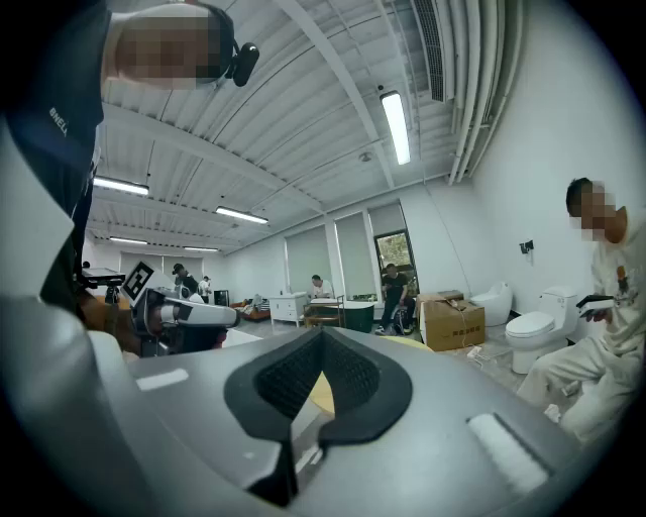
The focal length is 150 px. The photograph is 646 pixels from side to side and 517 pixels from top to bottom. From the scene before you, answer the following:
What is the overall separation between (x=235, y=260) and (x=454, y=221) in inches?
276.83

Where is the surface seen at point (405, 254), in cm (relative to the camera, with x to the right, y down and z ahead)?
(176.4, 3.5, 304.0)

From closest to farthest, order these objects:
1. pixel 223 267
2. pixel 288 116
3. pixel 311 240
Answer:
pixel 288 116, pixel 311 240, pixel 223 267

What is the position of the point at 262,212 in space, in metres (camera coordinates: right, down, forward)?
(-1.515, -1.027, 3.605)

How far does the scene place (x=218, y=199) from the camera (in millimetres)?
2665

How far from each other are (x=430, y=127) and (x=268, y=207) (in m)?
3.46

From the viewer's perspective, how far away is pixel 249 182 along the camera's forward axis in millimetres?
2391

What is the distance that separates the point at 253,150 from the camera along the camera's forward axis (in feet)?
5.79

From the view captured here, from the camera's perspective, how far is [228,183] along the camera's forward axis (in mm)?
2285

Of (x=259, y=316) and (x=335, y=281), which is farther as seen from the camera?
(x=259, y=316)

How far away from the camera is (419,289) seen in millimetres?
2673

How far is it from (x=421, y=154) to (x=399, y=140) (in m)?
1.00

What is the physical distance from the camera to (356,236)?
141.12 inches

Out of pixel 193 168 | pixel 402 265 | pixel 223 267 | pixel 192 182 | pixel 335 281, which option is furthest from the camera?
pixel 223 267

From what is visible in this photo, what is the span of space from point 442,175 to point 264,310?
5.71 metres

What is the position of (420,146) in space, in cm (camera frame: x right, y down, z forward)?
(155.0, -170.0, 188.6)

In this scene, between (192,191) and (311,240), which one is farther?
(311,240)

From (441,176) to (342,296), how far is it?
318.3cm

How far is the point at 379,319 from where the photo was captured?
295.5cm

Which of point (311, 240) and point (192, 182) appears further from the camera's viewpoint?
point (311, 240)

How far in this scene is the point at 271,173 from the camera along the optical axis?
228.5 cm

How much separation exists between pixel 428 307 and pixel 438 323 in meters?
0.23

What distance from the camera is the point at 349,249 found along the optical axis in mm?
3651
